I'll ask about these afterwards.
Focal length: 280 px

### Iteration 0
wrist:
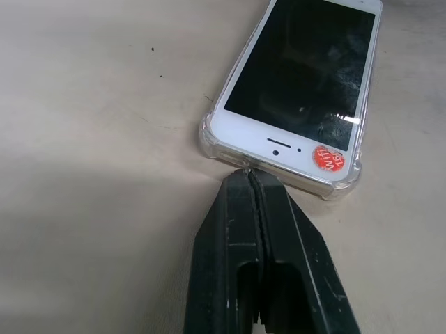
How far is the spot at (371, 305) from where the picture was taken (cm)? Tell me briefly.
It's about 8.4cm away.
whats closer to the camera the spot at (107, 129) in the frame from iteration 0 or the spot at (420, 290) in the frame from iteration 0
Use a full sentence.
The spot at (420, 290) in the frame from iteration 0 is the nearer one.

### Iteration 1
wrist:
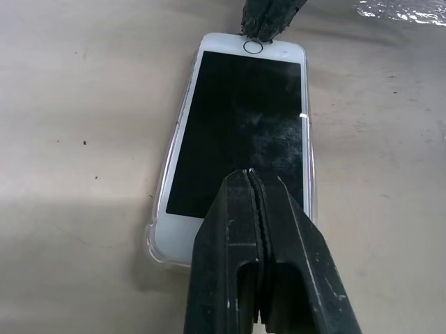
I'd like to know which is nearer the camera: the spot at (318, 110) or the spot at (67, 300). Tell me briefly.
That's the spot at (67, 300).
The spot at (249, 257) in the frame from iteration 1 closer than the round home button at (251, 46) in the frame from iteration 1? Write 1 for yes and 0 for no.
1
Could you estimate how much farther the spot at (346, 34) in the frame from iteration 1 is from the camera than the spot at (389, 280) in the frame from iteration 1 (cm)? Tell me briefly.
Estimated 7.8cm.
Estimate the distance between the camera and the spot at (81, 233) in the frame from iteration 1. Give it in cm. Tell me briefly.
Approximately 9.9cm.
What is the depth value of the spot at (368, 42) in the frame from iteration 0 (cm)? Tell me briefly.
It's 13.7cm away.
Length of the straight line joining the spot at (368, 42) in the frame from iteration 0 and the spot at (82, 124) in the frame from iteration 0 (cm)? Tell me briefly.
My estimate is 14.0cm.
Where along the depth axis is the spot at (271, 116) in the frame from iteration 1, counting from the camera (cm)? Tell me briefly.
It's roughly 12.2cm from the lens.
